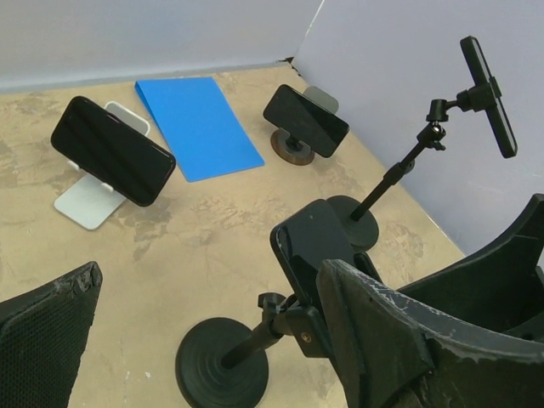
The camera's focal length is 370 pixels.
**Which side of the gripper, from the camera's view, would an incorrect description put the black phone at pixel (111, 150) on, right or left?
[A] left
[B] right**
B

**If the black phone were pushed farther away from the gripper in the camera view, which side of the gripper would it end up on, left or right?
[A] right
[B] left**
B

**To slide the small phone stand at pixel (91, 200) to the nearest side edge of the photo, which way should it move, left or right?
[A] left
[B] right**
A

